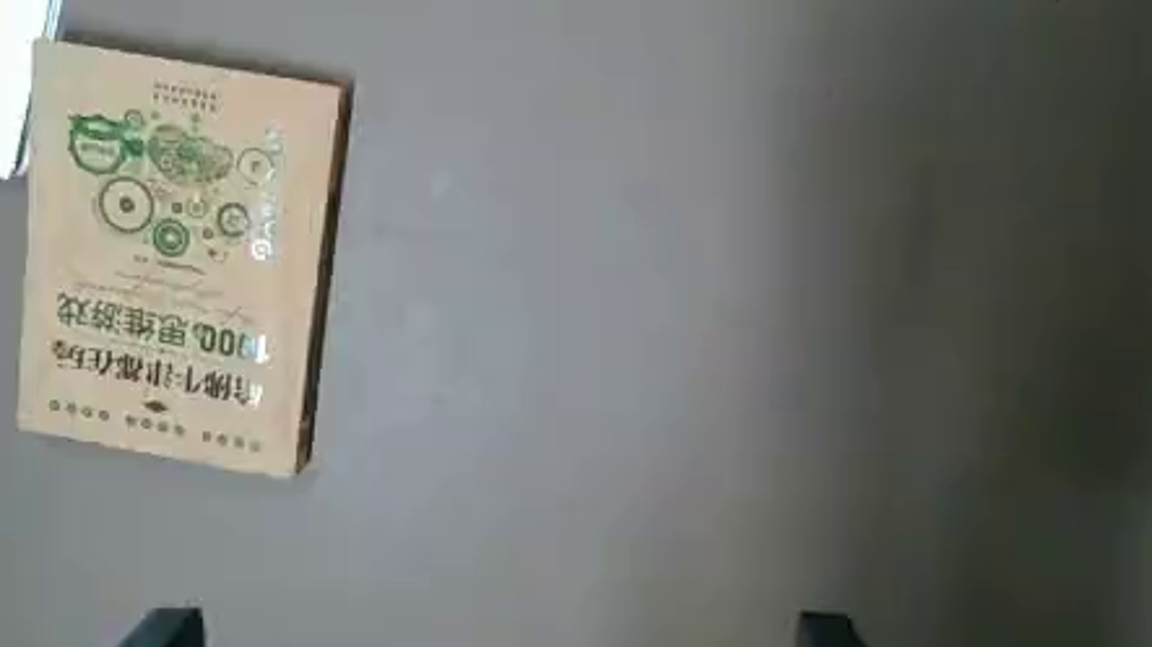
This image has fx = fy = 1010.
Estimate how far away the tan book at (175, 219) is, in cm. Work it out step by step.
Physical size ~ 22.8 cm
Edges: (151, 454), (191, 66)
Size in the image = sqrt((191 - 151)**2 + (454 - 66)**2) = 390 px
Depth = focal length * physical size / size in the image = 1010 * 22.8 / 390 = 59.0 cm
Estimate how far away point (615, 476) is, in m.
0.597
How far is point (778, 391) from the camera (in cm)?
58.1
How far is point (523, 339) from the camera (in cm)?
58.3
